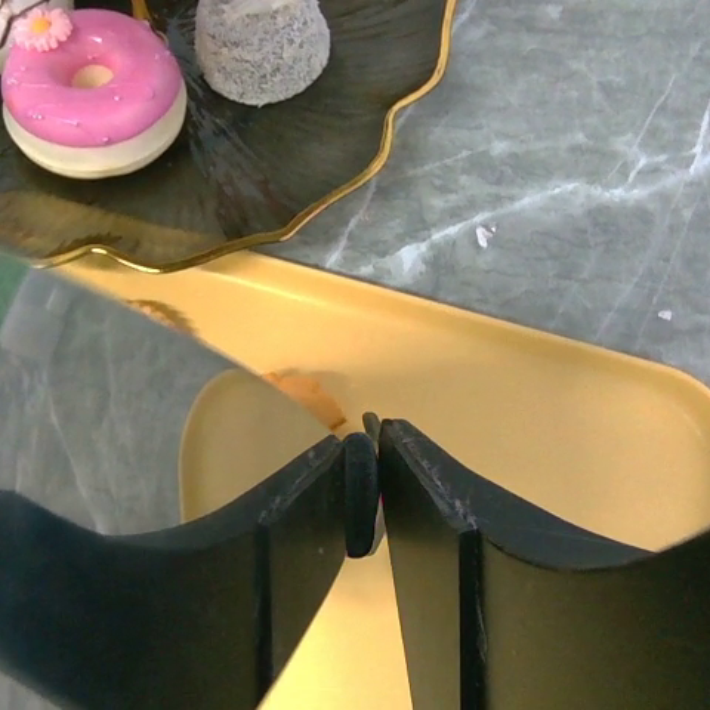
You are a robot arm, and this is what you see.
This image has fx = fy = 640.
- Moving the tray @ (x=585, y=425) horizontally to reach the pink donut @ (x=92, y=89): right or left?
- Left.
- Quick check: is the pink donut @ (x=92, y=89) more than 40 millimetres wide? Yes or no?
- Yes.
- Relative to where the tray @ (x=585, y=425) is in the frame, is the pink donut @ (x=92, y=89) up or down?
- Up.
